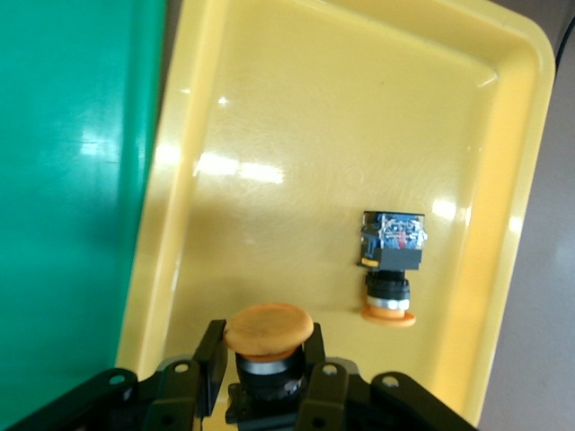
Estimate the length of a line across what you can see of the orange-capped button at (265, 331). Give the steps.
Real span: about 3.5 cm
Endpoints: (224, 331), (312, 331)
Span in pixels = 312 - 224 = 88 px
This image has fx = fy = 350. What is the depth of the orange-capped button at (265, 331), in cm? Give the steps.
Depth = focal length * real span / span in pixels = 350 * 3.5 / 88 = 13.9 cm
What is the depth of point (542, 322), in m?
0.31
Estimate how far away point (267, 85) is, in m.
0.23
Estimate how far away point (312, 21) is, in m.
0.24
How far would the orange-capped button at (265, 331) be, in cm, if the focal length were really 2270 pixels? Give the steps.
Depth = focal length * real span / span in pixels = 2270 * 3.5 / 88 = 90.3 cm
